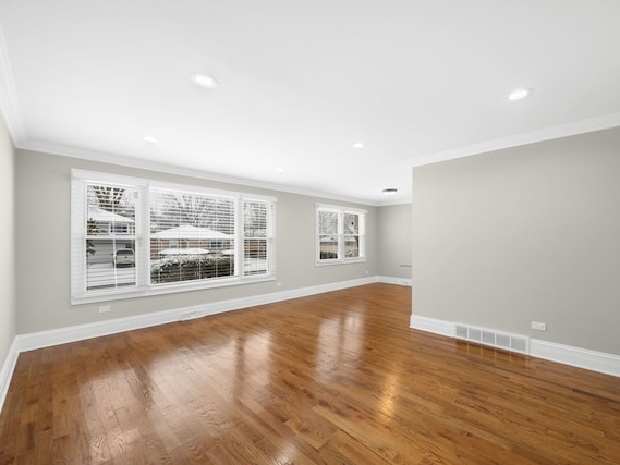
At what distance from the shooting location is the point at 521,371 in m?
2.71

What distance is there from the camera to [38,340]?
138 inches

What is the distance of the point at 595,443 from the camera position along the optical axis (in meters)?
1.72

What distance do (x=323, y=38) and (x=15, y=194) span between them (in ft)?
13.6

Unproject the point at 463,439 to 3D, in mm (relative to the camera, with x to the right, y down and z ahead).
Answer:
(1062, 1423, 1781)

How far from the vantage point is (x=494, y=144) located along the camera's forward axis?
3.35 m

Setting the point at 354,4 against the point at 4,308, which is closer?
the point at 354,4

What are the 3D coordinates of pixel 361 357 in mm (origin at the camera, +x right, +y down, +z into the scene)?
(614, 1478, 3103)

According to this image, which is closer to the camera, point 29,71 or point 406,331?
point 29,71

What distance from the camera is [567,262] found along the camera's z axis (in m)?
2.89

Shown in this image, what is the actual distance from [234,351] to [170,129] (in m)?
2.75

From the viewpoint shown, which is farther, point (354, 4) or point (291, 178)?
point (291, 178)

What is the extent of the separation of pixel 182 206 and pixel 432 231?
424 centimetres

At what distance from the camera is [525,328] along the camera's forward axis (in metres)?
3.13

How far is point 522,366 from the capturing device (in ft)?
9.27

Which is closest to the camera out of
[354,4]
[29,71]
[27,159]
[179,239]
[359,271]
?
[354,4]

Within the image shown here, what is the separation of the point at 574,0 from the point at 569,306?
9.75 feet

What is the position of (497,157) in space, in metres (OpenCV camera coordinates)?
(2.47, -0.99, 3.38)

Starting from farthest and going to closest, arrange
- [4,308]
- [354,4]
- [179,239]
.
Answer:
[179,239], [4,308], [354,4]

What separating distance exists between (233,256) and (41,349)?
9.49 feet

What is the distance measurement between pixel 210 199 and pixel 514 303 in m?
5.12

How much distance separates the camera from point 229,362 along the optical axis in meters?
3.05

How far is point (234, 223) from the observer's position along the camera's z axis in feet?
18.0
